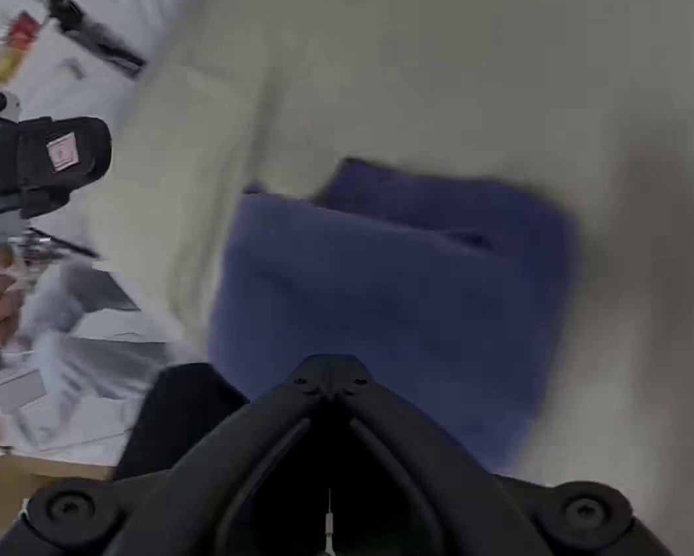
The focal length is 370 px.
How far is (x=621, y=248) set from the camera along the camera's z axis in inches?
6.36

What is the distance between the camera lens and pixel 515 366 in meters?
0.175

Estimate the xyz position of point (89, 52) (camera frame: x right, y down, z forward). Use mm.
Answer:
(-785, -633, 798)

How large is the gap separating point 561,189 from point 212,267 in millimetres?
313

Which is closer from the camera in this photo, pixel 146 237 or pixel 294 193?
pixel 294 193

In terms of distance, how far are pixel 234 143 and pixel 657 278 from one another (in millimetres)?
409

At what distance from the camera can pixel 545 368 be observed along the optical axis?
0.573ft

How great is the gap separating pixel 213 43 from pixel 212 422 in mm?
618

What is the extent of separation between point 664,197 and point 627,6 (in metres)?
0.149

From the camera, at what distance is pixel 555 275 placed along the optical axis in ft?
0.584

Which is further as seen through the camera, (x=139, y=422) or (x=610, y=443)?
(x=139, y=422)

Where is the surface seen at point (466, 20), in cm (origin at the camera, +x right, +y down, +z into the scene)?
(10.3, -20.6, 24.6)

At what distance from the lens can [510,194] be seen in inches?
7.87

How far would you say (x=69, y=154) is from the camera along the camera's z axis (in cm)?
14.8

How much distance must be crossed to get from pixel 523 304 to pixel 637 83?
154 mm

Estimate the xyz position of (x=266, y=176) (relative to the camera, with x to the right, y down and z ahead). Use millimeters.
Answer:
(-77, -95, 343)

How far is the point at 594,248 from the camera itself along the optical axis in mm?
171

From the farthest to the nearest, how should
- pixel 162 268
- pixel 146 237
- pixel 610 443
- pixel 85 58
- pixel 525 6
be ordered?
pixel 85 58, pixel 146 237, pixel 162 268, pixel 525 6, pixel 610 443

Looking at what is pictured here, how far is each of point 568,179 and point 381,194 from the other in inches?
4.93

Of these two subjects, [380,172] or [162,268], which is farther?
[162,268]

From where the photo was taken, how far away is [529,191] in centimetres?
19.8

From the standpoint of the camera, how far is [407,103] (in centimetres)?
26.5

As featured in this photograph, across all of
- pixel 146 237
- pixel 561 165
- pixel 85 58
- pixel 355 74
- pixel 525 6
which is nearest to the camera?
pixel 561 165
